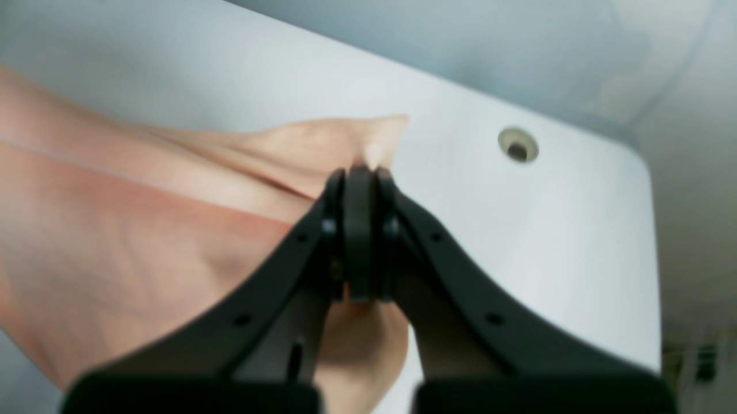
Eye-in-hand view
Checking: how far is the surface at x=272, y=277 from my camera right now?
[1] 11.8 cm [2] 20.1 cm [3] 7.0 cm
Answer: 3
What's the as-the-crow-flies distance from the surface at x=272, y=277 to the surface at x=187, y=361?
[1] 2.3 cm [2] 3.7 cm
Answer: 1
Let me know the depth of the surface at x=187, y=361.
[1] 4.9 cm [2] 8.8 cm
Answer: 1
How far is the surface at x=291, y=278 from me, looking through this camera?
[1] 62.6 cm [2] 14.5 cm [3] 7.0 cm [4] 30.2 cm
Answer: 3
